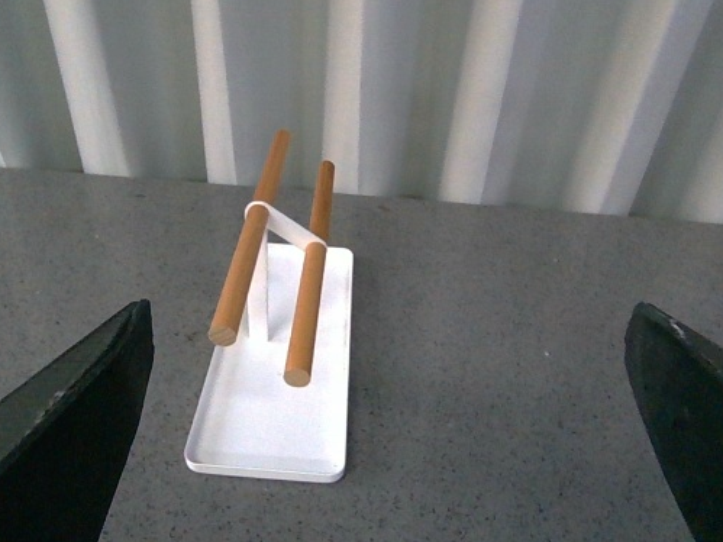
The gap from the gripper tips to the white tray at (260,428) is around 332 mm.
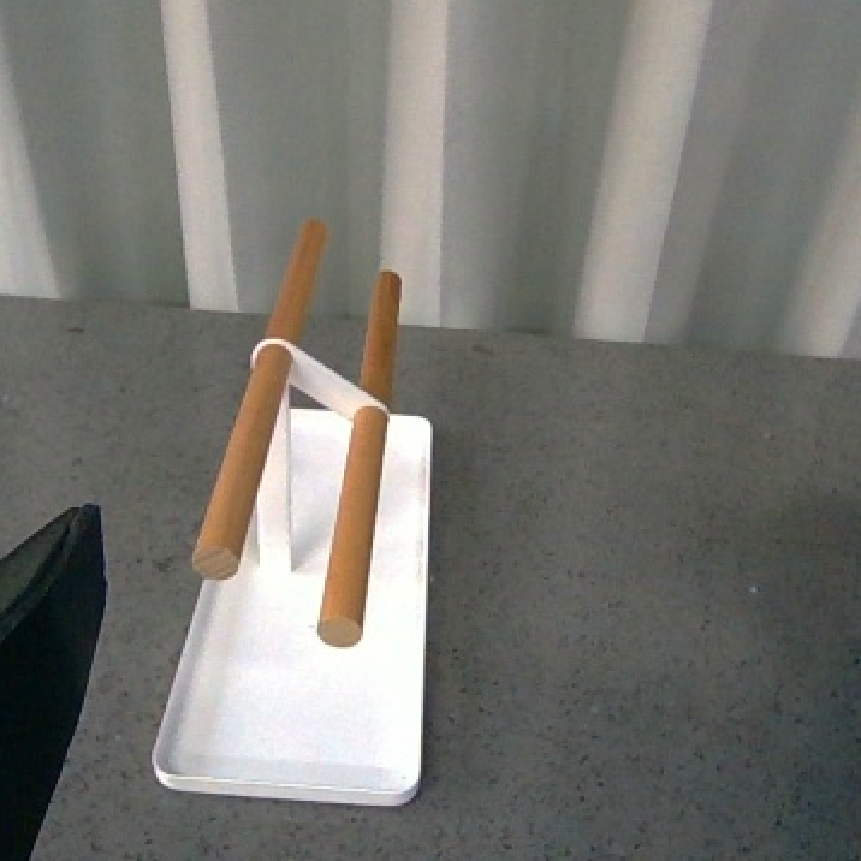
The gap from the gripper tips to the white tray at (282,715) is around 333 mm.
